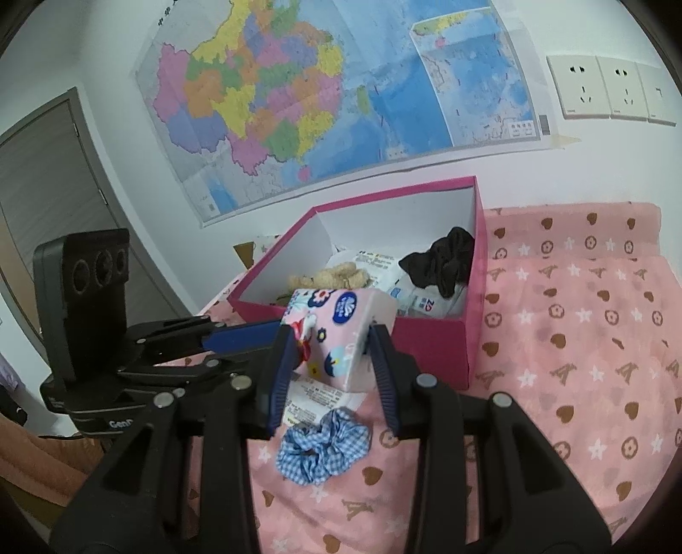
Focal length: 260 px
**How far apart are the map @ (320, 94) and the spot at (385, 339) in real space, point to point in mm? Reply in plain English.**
Somewhere around 397mm.

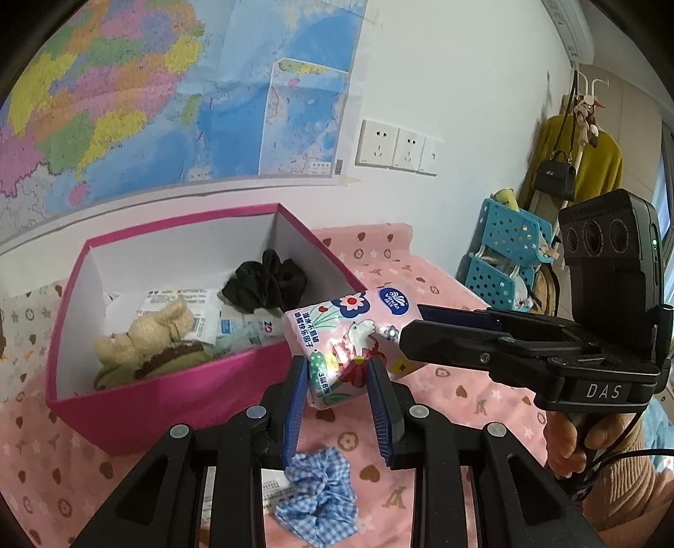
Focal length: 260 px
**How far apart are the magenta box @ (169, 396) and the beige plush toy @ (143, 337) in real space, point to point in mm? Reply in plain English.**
Somewhere around 100mm.

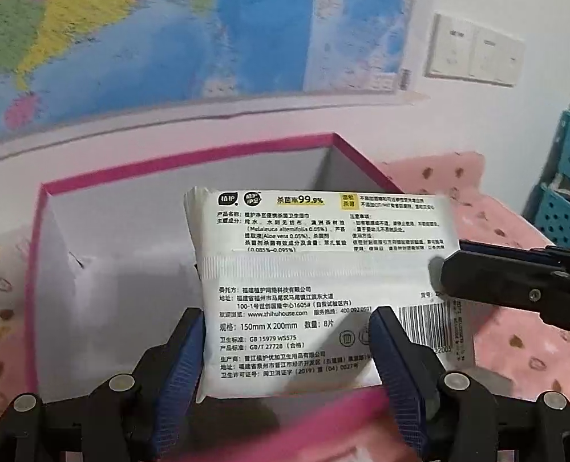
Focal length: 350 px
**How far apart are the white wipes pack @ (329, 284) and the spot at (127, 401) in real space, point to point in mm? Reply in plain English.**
Somewhere around 79mm.

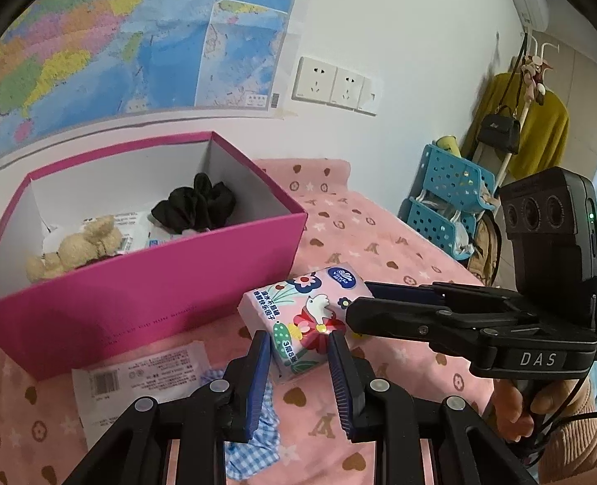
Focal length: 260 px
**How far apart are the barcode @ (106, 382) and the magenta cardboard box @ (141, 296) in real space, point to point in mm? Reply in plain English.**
Somewhere around 85mm.

